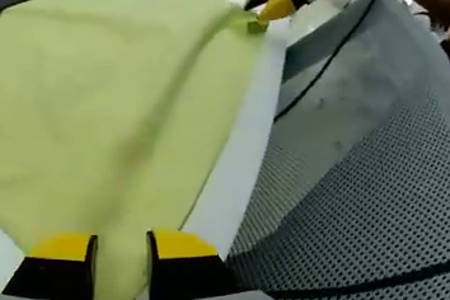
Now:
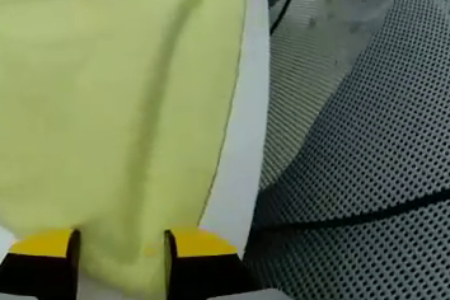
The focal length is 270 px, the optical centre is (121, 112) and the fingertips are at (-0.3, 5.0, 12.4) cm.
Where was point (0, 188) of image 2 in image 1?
out of view
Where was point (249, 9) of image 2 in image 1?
[259, 73]
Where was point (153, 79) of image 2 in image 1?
[152, 117]
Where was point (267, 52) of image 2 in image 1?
[270, 116]
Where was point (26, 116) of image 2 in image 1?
[33, 122]
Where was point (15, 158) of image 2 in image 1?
[15, 157]
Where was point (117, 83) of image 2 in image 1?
[121, 113]
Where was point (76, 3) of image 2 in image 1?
[104, 32]
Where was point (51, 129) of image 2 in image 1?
[53, 139]
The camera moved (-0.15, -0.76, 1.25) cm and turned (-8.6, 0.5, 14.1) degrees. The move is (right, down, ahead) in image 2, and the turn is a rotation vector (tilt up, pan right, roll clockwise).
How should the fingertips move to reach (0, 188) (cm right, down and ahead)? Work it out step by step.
Match in image 1: out of view, so can't triangulate
Depth by eye ≈ 13.1 cm
Right of the camera ≈ -6.5 cm
Down from the camera ≈ 4.1 cm
From the fingertips = (right, down, depth) − fingertips = (-6.5, 4.1, 13.1) − (-0.3, 5.0, 12.4) = (-6.2, -0.9, 0.7) cm
Between the fingers? no
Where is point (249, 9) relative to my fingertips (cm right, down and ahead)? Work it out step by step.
Match in image 1: (259, 73)
Lens distortion: too large to triangulate
Depth by eye ≈ 21.9 cm
Right of the camera ≈ 12.0 cm
Down from the camera ≈ -9.6 cm
From the fingertips = (right, down, depth) − fingertips = (12.0, -9.6, 21.9) − (-0.3, 5.0, 12.4) = (12.3, -14.6, 9.5) cm
Between the fingers? no
